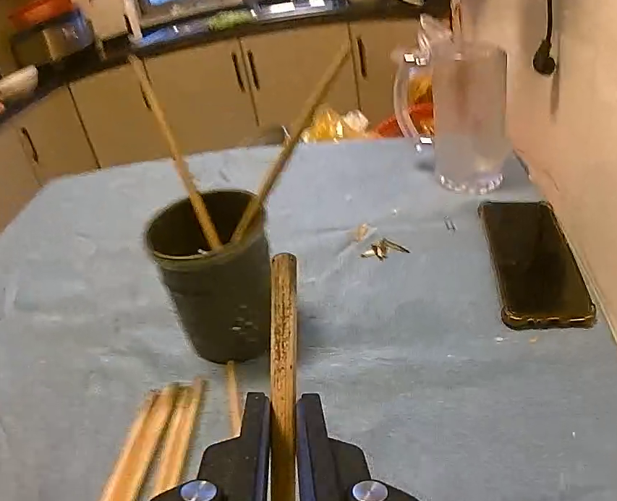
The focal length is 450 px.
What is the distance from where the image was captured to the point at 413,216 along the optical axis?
0.423 meters

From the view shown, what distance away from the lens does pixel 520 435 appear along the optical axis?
229mm

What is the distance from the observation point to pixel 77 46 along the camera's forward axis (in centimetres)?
142.4

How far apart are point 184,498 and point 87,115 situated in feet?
5.884

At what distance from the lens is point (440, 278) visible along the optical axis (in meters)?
0.349

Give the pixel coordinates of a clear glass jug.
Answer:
[469,119]

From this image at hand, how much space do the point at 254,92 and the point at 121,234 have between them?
1.128 meters

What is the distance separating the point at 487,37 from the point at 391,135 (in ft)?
1.132

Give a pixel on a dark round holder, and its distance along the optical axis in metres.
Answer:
[214,278], 0.259 metres

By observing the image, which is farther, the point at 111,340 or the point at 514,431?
the point at 111,340

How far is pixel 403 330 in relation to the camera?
31.0 cm

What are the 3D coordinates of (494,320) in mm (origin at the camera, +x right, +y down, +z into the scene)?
(138, 49, 306)

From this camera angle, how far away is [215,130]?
1562 mm

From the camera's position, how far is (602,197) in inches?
18.62

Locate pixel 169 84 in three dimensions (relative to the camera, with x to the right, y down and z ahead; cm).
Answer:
(-48.3, -60.0, 145.9)

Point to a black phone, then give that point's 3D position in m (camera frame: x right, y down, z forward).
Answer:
[536, 264], at (0.189, 0.008, 0.335)

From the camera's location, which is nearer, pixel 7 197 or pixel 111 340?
pixel 111 340

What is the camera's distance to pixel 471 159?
0.431m

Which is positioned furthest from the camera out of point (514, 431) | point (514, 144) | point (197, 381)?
point (514, 144)

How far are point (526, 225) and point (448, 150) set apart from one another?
0.115m
